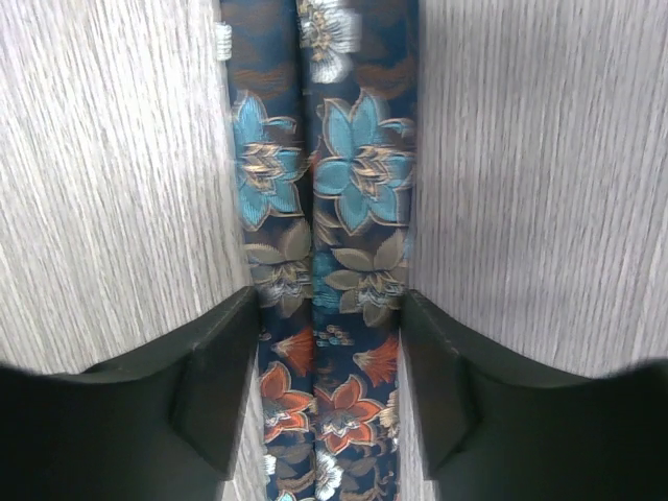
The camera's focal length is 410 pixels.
How far off is pixel <554, 454> from whoever took this picture?

2.1 inches

In this picture, how far from the camera is pixel <248, 411>?

6.8 inches

What depth does the camera see pixel <295, 424> at?

6.2 inches

Can you tell how far pixel <17, 253> is from the camera?

5.8 inches

